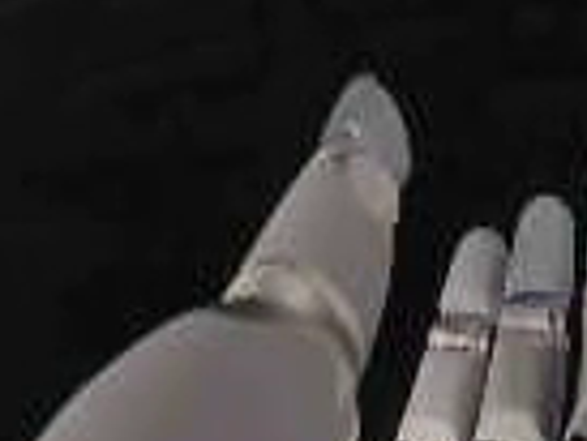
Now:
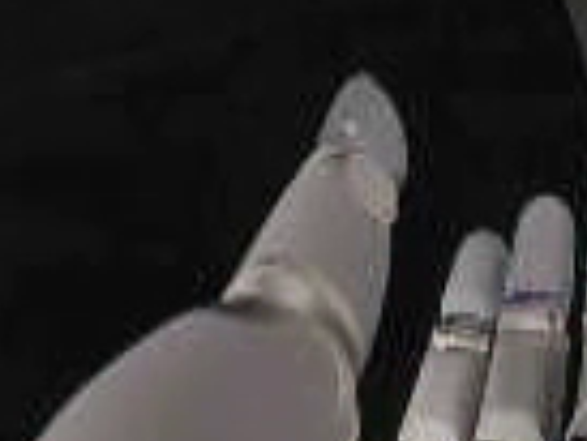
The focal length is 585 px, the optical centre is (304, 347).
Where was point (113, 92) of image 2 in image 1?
[145, 99]
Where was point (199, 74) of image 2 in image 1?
[231, 78]
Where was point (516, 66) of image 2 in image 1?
[550, 57]
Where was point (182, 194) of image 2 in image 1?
[217, 199]
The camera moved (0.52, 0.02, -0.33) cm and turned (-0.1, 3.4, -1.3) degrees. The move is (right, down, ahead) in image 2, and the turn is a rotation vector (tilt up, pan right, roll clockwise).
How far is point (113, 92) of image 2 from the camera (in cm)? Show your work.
Same point in image 1: (145, 99)
Lens distortion: too large to triangulate
Depth by eye ≈ 82.2 cm
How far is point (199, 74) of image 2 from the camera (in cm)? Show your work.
Same point in image 1: (231, 78)
Lens distortion: too large to triangulate
Depth by eye ≈ 78.6 cm
